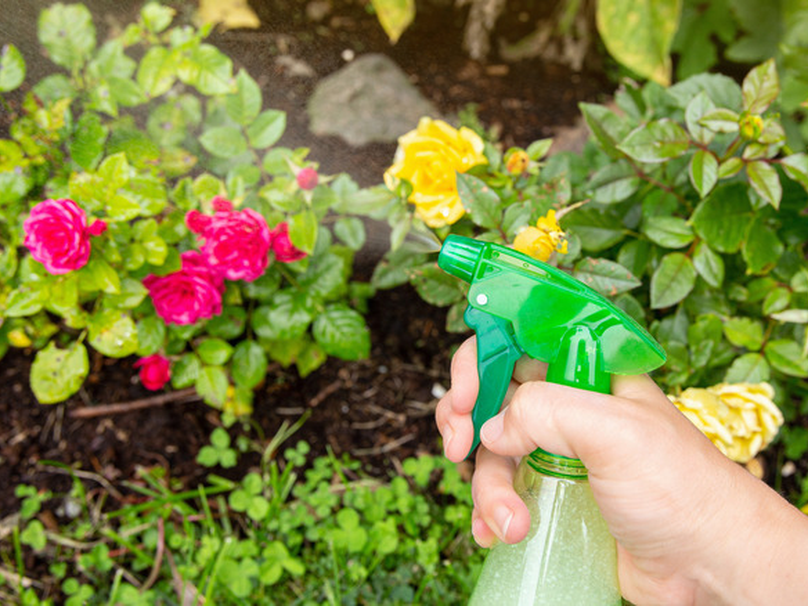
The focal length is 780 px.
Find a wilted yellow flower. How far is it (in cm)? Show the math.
Location: (435, 168)
Opposite edges: (428, 226), (443, 122)
Size in the image = √((443 − 428)² + (226 − 122)²) = 105 px
Real size ≈ 7.1 cm
Distance = focal length × real size ÷ size in the image = 780 × 7.1 ÷ 105 = 52.7 cm
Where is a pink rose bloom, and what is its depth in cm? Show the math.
Location: (60, 235)
Opposite edges: (38, 204), (82, 266)
Size in the image = √((82 − 38)² + (266 − 204)²) = 76 px
Real size ≈ 4.8 cm
Distance = focal length × real size ÷ size in the image = 780 × 4.8 ÷ 76 = 49.3 cm
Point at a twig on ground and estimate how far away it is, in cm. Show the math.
Location: (136, 404)
Opposite edges: (69, 415), (198, 395)
Size in the image = √((198 − 69)² + (415 − 395)²) = 131 px
Real size ≈ 12.2 cm
Distance = focal length × real size ÷ size in the image = 780 × 12.2 ÷ 131 = 72.6 cm
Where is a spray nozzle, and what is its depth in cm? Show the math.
Location: (541, 324)
Opposite edges: (439, 266), (646, 371)
Size in the image = √((646 − 439)² + (371 − 266)²) = 232 px
Real size ≈ 12.1 cm
Distance = focal length × real size ÷ size in the image = 780 × 12.1 ÷ 232 = 40.7 cm
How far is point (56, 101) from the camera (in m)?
0.557
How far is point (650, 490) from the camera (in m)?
0.414
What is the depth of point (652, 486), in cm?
41.3
